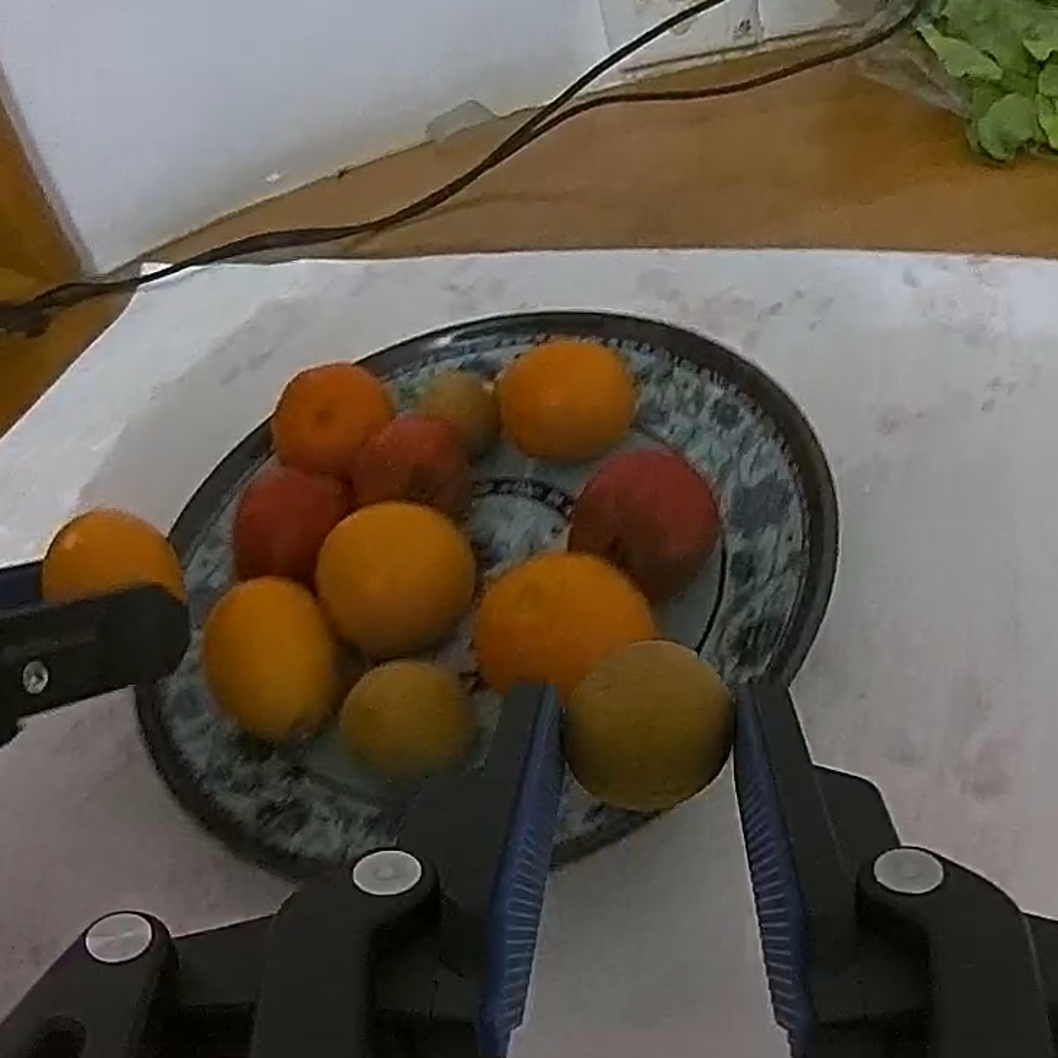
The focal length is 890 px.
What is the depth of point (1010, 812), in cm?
15.2
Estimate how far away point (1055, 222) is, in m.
0.305
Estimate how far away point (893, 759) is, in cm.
16.6
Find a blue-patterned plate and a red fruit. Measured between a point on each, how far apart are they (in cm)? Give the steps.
Blue-patterned plate: pixel (285, 805), depth ≈ 16.8 cm
Red fruit: pixel (647, 517), depth ≈ 18.3 cm
Gap across the image ≈ 9.8 cm
Depth gap = 18.3 - 16.8 = 1.5 cm
Straight-line distance = √(gap across the image² + depth gap²) = √(9.8² + 1.5²) = 9.9 cm
